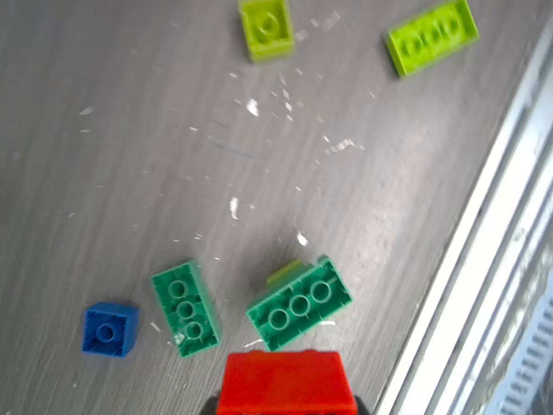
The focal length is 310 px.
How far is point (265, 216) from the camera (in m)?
0.25
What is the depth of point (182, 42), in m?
0.24
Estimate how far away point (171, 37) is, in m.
0.24
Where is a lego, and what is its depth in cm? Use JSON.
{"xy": [438, 32], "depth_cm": 23.8}
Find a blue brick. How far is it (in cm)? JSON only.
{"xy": [112, 321], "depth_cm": 23.4}
